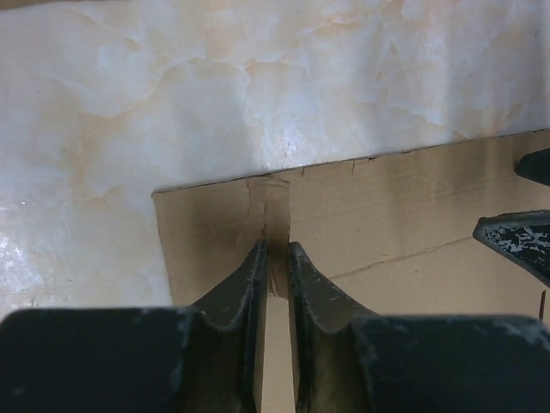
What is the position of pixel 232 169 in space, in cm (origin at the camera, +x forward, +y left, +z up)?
(14.5, 2.0, 1.6)

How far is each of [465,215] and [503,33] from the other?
0.335 feet

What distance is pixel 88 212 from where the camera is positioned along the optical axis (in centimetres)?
12.9

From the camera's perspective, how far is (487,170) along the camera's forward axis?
0.200 meters

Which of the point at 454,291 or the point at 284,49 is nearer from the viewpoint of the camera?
the point at 284,49

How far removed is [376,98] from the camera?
162mm

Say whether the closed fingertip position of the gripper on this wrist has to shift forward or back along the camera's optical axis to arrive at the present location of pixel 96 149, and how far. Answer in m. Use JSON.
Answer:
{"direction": "back", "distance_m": 0.024}

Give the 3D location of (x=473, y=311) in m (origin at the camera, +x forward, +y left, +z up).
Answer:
(0.224, -0.130, -0.070)

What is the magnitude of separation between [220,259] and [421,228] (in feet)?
0.380

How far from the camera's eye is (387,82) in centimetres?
16.2

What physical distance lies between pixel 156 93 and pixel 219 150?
32mm

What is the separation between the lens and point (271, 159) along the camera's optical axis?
150mm

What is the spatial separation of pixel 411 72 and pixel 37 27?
0.157 meters

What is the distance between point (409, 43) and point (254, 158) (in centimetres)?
9.6

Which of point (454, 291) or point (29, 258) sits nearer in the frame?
point (29, 258)

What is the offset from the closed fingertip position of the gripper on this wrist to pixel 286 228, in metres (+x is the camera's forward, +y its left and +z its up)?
(0.010, -0.002, 0.009)

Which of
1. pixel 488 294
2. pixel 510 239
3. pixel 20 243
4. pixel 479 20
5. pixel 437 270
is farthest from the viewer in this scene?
pixel 488 294

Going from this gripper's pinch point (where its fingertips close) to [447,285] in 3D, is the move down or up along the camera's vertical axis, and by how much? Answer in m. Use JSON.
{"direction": "down", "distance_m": 0.030}

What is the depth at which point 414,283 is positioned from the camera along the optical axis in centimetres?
19.9

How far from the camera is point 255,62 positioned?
0.138m

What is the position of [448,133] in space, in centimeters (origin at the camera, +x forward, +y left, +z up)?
(18.3, -9.3, 4.0)

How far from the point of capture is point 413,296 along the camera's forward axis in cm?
20.1

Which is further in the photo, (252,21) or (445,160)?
(445,160)

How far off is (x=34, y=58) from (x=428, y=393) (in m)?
0.143

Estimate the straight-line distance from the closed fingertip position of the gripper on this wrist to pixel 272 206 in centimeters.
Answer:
2.1

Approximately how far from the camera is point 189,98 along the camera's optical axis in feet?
0.434

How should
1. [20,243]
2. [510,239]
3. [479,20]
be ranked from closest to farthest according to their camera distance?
1. [20,243]
2. [510,239]
3. [479,20]
